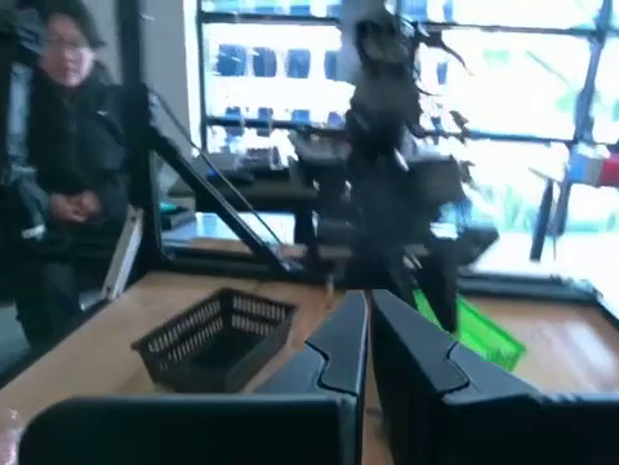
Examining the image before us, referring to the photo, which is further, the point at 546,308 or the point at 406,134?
the point at 546,308

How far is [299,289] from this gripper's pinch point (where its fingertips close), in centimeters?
56.5

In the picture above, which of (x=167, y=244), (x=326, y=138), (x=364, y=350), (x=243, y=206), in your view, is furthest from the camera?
(x=326, y=138)

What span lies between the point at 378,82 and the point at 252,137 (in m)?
3.181

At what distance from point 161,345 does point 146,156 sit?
0.326 m

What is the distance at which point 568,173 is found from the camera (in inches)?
82.56

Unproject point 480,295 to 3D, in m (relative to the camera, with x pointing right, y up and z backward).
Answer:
(0.278, -0.102, -0.661)

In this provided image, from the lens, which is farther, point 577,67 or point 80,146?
point 577,67

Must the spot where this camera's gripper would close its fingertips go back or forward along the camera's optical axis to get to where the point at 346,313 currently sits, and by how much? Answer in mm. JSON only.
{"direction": "back", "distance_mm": 21}

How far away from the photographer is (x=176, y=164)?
0.666 meters

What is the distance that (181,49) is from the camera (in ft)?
10.397

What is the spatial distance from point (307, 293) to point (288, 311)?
15.0 centimetres

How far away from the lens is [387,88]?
14.11 inches

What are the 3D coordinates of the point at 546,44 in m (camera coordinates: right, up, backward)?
(1.754, 1.391, -2.965)

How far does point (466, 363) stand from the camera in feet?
0.211

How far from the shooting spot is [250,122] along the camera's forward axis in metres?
3.415

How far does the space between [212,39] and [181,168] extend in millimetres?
3015

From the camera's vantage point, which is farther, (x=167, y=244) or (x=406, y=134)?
(x=167, y=244)

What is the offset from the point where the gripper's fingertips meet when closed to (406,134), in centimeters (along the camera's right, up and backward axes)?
(6.8, 10.3, -25.1)

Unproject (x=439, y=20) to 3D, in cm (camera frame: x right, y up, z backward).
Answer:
(97.8, 159.9, -307.0)

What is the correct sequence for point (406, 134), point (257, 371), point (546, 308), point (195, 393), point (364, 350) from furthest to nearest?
point (546, 308) → point (257, 371) → point (195, 393) → point (406, 134) → point (364, 350)

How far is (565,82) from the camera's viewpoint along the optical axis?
3008 millimetres

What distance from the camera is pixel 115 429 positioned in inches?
1.37

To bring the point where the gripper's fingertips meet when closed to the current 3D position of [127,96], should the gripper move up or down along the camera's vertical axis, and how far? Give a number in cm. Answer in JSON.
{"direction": "up", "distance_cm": 21.9}

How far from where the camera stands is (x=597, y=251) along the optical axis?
10.442 feet

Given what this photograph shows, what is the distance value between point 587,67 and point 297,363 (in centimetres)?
375.6

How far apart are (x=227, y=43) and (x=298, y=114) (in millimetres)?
771
